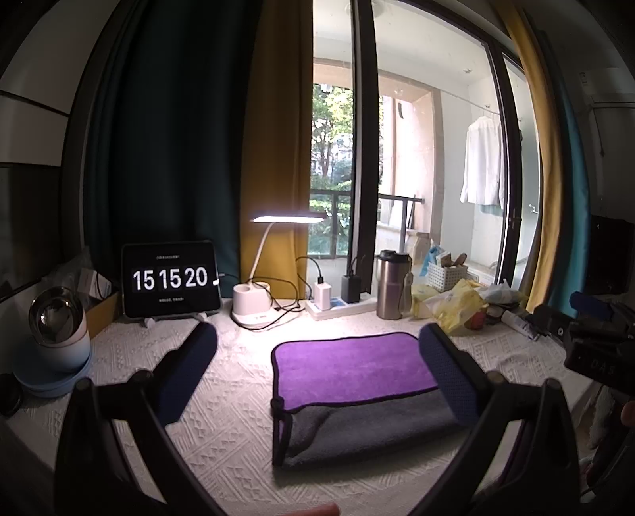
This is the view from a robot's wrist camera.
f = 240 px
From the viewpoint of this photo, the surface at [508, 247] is 916 mm away.
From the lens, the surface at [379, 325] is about 548 mm away.
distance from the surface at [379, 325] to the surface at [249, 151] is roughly 505 mm
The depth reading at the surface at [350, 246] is 800 mm.
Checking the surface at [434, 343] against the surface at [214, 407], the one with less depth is the surface at [434, 343].
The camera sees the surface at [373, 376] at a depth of 356 mm.
